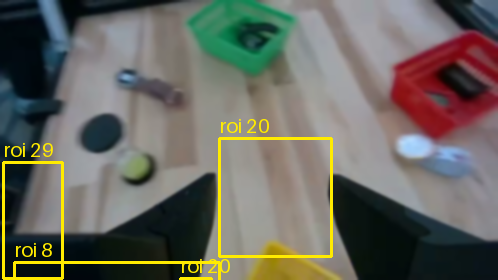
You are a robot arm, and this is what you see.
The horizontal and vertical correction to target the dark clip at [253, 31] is 0.4 centimeters to the left and 7.9 centimeters up.
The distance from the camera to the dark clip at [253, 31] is 43.4 centimeters.
